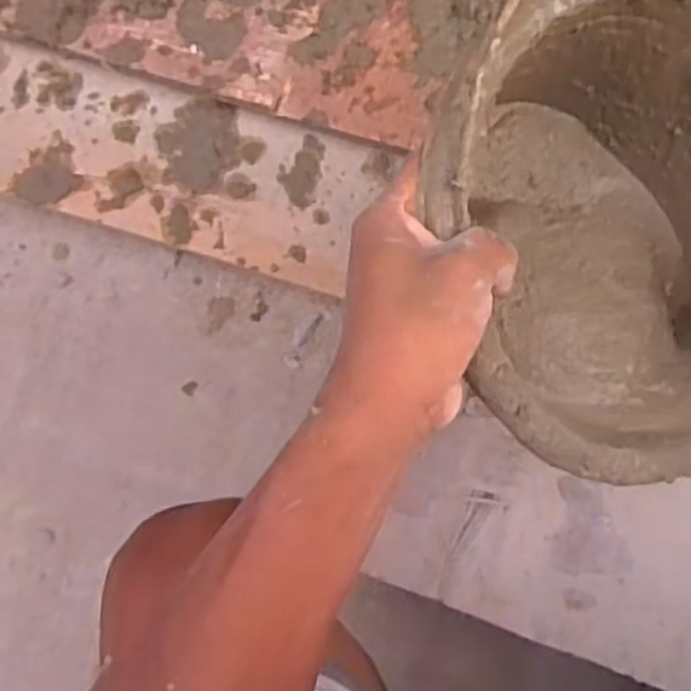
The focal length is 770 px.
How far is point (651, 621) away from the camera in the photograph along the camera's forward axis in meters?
0.505

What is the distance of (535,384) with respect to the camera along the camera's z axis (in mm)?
410

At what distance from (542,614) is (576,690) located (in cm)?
16.8

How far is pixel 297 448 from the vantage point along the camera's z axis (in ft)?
0.969

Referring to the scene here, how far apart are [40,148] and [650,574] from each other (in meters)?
0.646

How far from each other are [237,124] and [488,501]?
0.415 m

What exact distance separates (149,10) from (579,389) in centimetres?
54.5

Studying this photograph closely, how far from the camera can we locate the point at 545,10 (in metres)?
0.330

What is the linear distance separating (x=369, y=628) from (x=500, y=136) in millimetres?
441

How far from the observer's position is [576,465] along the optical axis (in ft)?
1.195

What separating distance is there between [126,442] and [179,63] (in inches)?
14.08

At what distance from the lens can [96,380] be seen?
2.569 feet

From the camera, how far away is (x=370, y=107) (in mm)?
679

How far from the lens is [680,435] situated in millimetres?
393

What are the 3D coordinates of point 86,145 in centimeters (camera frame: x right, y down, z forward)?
(-23.7, -18.8, 75.0)

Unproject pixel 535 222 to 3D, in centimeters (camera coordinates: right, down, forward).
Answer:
(11.1, -7.1, 43.3)

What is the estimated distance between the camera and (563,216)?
44.1 cm

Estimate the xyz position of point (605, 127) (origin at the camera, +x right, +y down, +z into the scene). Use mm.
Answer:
(170, -141, 479)
